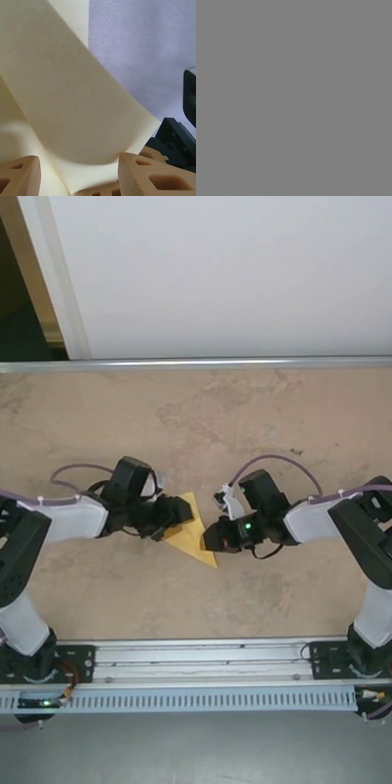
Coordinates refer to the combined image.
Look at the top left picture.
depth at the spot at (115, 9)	11.9 cm.
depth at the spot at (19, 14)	6.9 cm.
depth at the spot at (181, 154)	15.7 cm.
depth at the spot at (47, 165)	11.6 cm.
